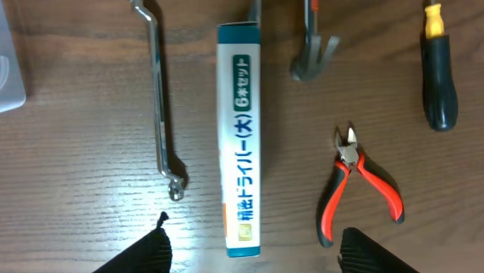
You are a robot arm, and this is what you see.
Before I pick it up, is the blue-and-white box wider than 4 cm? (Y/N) N.
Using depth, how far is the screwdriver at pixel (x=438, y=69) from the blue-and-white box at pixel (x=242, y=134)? ~17.4 cm.
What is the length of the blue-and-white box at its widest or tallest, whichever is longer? ~13.1 cm.
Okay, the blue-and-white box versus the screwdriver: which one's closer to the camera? The blue-and-white box.
